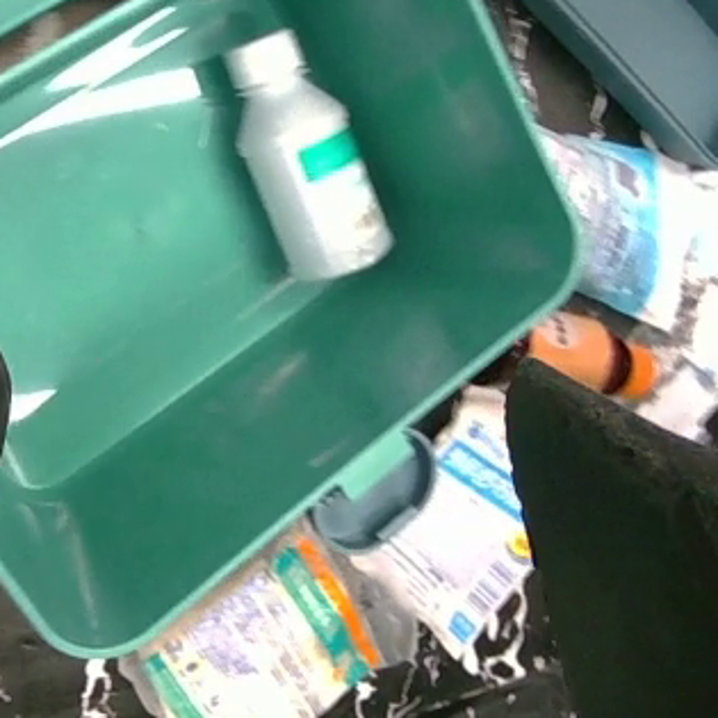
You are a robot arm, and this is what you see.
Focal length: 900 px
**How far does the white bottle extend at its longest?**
9.8 cm

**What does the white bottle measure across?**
4.3 cm

